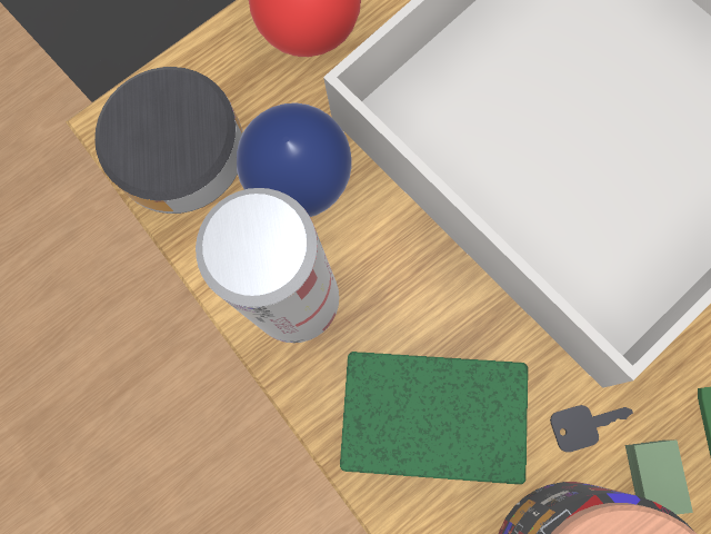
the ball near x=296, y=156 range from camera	401 mm
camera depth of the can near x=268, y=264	317 mm
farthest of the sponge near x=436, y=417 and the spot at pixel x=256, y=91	The spot at pixel x=256, y=91
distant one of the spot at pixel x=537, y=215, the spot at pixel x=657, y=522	The spot at pixel x=537, y=215
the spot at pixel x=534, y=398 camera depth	430 mm
